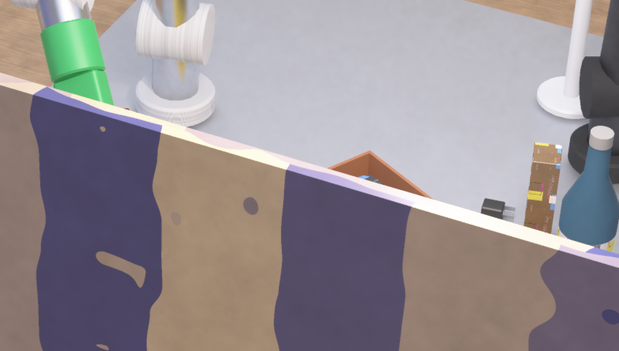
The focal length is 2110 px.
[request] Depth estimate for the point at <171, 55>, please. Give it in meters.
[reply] 3.10 m
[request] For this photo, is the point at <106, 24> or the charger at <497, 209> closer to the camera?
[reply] The charger at <497, 209>
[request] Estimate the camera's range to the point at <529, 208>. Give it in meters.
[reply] 2.81 m
